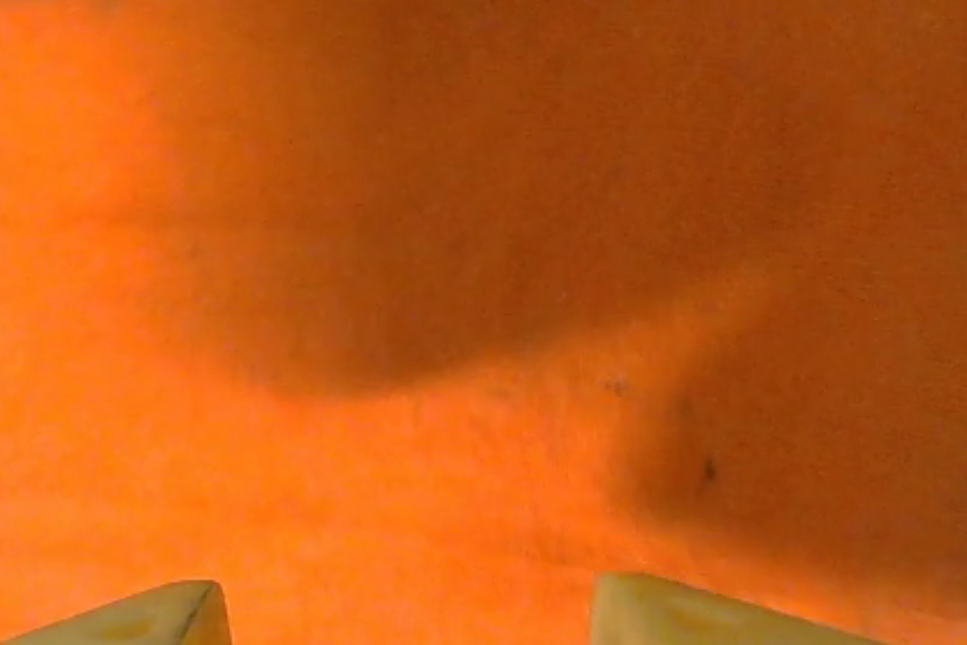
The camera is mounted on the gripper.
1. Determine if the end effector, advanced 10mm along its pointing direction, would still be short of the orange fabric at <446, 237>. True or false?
True.
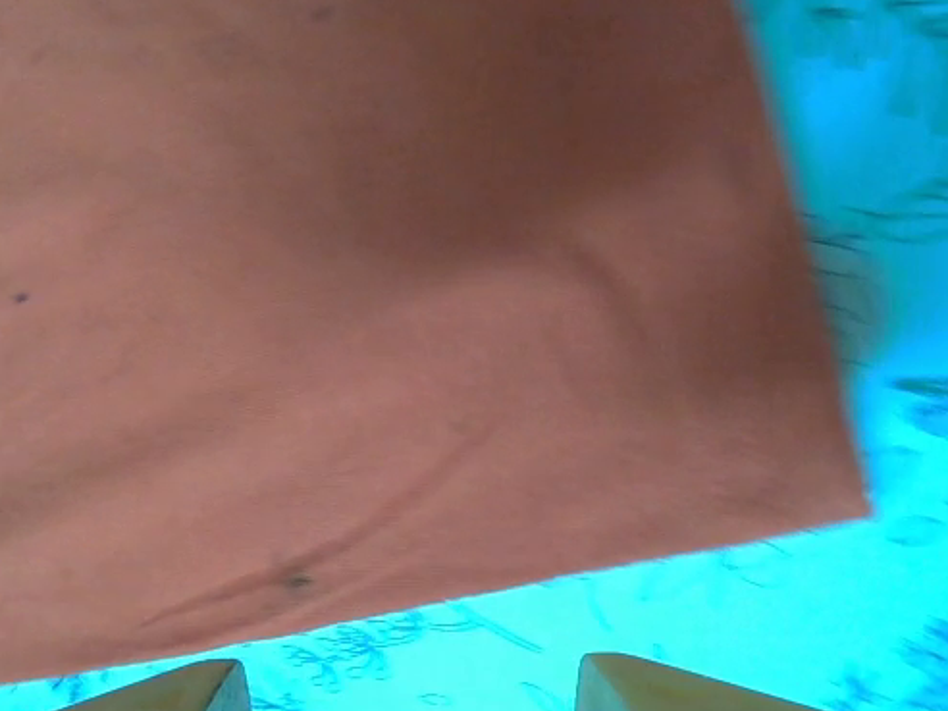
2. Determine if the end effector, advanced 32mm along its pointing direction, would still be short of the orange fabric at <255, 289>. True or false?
True.
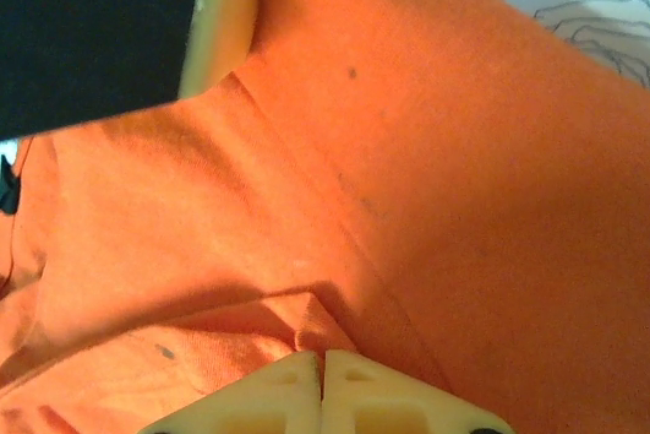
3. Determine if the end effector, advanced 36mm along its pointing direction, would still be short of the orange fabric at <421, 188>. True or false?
False.
